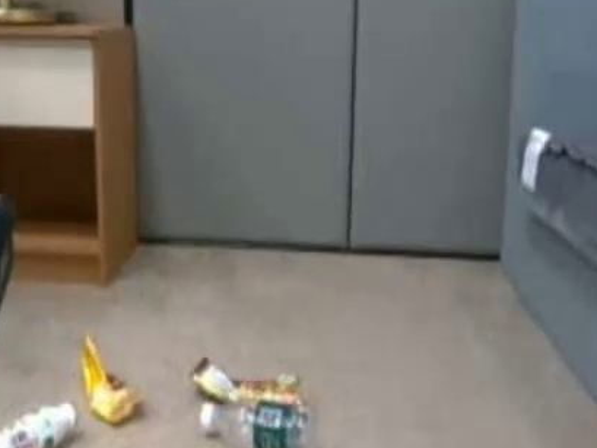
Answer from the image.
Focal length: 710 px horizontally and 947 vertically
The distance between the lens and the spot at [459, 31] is 1770 mm.
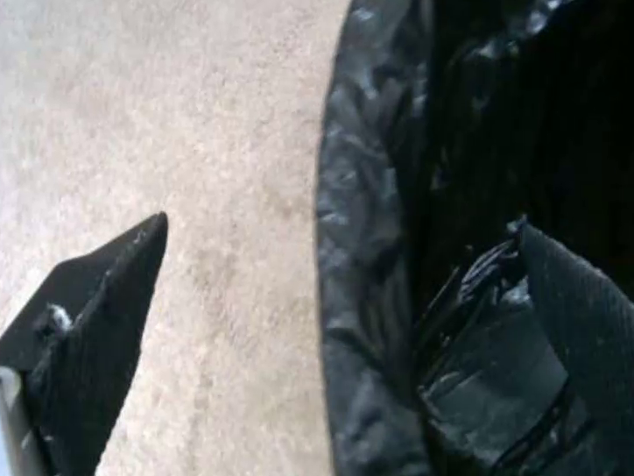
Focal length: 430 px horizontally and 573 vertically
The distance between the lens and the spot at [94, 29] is 447 mm.
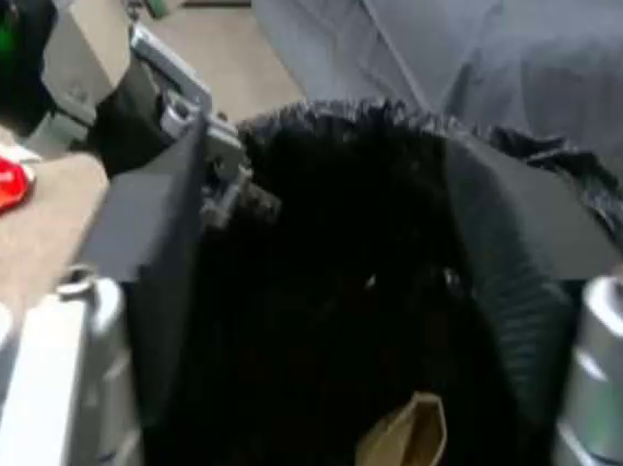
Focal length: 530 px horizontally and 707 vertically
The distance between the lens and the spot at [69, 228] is 838 mm.
